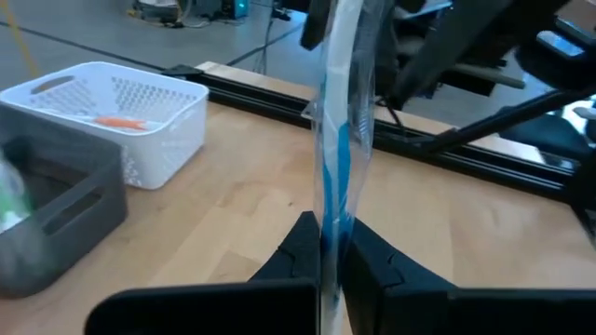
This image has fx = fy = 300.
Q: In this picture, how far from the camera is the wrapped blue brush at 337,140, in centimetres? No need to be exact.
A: 8
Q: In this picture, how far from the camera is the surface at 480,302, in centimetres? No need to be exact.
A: 4
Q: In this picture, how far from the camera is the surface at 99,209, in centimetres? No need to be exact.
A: 28
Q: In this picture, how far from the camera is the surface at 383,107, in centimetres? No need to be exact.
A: 63
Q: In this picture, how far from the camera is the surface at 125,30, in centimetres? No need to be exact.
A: 350
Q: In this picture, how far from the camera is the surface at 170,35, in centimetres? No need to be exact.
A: 353
